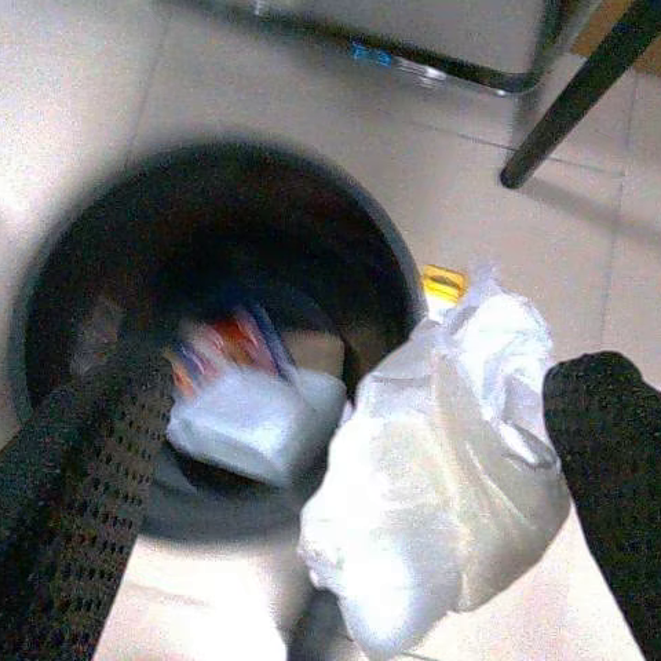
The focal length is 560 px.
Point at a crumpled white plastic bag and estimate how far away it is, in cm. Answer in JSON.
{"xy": [444, 455], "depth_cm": 10.4}
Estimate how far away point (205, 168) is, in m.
0.379
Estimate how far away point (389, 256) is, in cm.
36.1
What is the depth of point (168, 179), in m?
0.380
